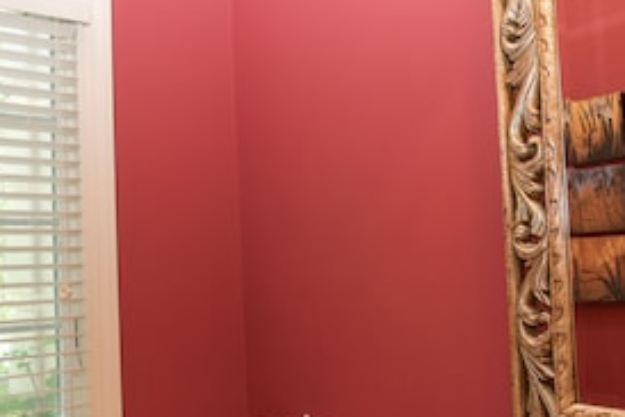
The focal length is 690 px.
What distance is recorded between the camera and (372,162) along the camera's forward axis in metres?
1.66

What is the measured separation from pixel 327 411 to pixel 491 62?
0.95m

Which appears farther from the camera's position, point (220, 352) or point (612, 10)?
point (220, 352)

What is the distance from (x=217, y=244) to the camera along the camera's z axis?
2040mm

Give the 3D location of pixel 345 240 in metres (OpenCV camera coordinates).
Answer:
(0.09, 0.08, 1.72)

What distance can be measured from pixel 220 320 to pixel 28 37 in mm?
876

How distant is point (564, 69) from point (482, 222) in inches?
13.0

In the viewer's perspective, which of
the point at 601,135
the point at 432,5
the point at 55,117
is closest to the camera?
the point at 601,135

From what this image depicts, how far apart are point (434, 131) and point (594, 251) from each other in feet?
1.53

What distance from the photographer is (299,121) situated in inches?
74.7

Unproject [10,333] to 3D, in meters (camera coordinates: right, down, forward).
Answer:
(-0.71, 0.31, 1.69)

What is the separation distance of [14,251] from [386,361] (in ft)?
3.05

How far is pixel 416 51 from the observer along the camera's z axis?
1.57 meters

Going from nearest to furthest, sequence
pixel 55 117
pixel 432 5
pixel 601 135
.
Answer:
pixel 601 135, pixel 432 5, pixel 55 117

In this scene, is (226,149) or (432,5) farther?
(226,149)

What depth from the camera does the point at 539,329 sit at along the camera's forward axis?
1.23 meters

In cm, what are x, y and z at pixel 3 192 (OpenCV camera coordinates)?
(-73, -3, 173)

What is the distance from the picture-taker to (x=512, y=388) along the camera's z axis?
126 centimetres

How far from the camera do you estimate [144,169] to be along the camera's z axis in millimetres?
1944

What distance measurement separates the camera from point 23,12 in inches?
70.8

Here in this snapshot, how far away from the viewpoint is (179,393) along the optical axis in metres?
1.91

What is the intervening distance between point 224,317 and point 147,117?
601 millimetres

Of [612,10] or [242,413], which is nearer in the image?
[612,10]
